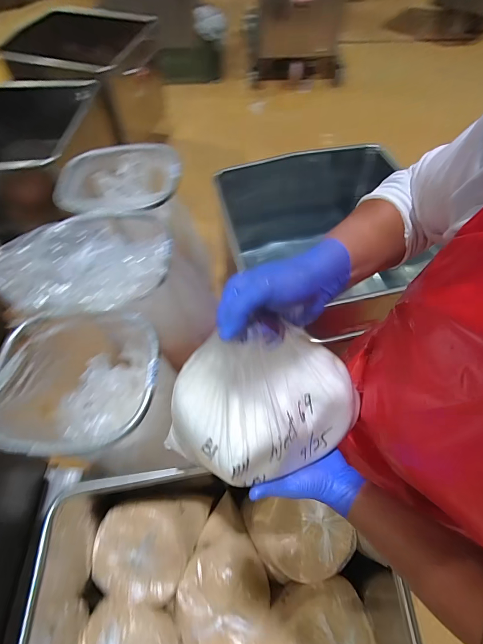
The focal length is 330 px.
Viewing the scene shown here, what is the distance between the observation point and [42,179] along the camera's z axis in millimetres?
1483

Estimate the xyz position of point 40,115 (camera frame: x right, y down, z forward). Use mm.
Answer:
(-946, -973, 1564)

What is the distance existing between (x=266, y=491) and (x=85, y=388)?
608 millimetres

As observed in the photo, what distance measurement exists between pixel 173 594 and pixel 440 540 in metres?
0.723

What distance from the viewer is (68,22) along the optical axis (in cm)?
178.8

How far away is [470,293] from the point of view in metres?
0.242

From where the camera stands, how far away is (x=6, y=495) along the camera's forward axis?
41.18 inches

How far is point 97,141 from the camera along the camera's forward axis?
5.874 ft

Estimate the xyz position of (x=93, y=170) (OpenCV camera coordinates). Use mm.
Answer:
(-483, -494, 1086)

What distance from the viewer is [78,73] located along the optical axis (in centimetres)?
151.5

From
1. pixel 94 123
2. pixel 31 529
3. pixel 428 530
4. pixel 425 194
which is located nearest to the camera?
pixel 425 194

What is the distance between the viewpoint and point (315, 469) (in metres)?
0.459

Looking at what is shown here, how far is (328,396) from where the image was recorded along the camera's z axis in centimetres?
39.8

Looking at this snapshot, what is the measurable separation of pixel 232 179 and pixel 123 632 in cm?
132.0

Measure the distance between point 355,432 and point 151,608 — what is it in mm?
680

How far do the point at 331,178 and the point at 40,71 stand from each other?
4.627 feet

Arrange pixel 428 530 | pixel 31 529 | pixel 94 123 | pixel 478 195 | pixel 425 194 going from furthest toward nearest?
pixel 94 123 > pixel 31 529 > pixel 428 530 > pixel 425 194 > pixel 478 195

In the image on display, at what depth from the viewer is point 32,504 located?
1085mm

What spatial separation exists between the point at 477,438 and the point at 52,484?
1.337m

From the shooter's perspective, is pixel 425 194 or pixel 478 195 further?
pixel 425 194

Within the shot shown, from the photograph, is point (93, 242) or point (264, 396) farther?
point (93, 242)

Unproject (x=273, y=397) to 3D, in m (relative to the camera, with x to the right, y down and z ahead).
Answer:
(0.036, 0.085, 0.375)
